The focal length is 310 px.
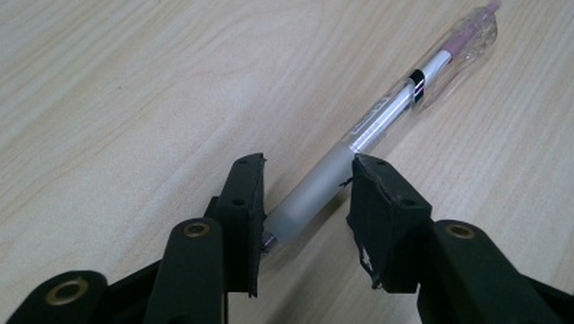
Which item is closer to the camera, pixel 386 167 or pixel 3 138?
pixel 386 167

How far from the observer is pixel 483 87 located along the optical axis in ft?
0.425

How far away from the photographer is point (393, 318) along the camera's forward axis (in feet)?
0.332

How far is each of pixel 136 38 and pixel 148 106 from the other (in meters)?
0.036

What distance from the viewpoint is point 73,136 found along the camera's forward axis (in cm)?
12.2

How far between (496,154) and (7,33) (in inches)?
8.41

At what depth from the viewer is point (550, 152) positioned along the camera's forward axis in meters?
0.120

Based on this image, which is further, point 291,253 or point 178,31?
point 178,31

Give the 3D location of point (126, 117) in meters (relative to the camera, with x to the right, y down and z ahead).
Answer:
(-0.065, -0.018, 0.125)

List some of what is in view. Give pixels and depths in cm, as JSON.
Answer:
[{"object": "pen", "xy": [380, 113], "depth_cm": 12.0}]

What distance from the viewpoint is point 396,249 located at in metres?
0.071

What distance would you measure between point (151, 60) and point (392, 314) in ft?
0.446

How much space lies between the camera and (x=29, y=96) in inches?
5.05

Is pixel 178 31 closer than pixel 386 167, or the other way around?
pixel 386 167

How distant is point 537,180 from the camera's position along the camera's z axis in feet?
0.383

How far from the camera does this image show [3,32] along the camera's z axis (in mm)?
139

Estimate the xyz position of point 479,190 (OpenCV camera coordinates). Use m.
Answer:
(0.070, 0.010, 0.115)

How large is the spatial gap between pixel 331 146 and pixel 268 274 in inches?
2.04
